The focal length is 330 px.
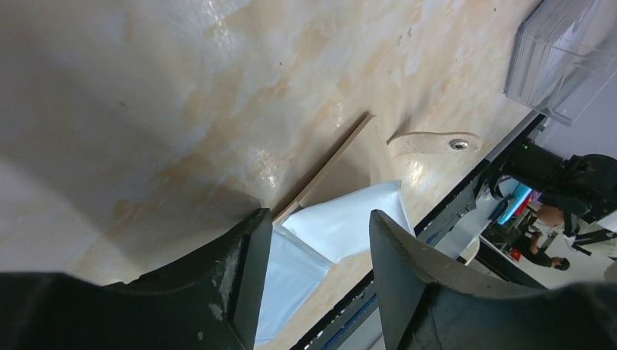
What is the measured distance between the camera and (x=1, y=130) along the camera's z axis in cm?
6.9

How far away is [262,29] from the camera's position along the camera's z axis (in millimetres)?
96

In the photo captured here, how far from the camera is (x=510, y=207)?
35.74 inches

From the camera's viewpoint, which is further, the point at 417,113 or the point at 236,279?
the point at 417,113

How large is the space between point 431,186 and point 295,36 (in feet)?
0.854

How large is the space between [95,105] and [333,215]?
4.64 inches

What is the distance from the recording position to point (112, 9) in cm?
7.0

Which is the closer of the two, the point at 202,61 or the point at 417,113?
the point at 202,61

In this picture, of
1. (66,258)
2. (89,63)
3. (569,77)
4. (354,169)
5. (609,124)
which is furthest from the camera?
(609,124)

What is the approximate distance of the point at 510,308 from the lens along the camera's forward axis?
1.67 inches

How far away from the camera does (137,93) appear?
8.3 centimetres

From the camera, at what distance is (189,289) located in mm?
61

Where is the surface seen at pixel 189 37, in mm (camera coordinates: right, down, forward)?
(-30, -35, 83)

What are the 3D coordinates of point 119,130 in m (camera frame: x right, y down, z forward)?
(-0.049, -0.012, 0.085)

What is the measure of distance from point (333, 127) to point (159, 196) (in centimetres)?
7.9

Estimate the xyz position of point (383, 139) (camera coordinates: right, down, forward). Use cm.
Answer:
(4.3, -2.0, 18.7)

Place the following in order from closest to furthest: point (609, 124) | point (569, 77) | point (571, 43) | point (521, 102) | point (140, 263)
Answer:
point (140, 263) < point (571, 43) < point (569, 77) < point (521, 102) < point (609, 124)

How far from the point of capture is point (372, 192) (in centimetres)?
16.4

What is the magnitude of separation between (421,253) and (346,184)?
3.54 inches

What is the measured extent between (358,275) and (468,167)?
0.623 feet

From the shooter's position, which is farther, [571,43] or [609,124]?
[609,124]

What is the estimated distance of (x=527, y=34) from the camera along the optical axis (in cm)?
23.9

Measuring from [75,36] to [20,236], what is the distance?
5.3 cm
